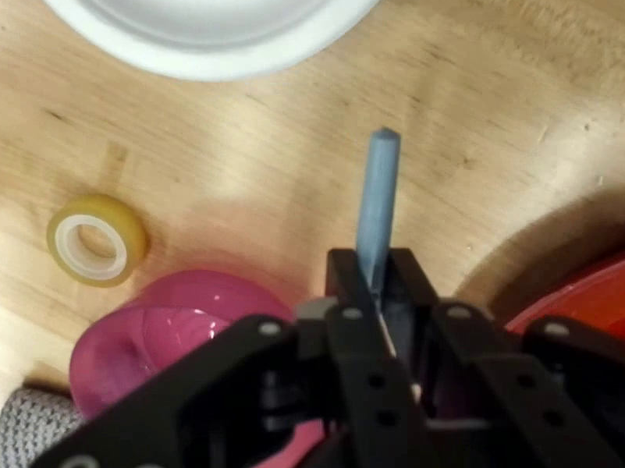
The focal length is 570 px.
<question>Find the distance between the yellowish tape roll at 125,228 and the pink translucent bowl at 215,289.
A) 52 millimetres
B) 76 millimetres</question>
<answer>A</answer>
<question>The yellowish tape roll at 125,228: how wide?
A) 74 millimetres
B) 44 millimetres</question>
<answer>B</answer>
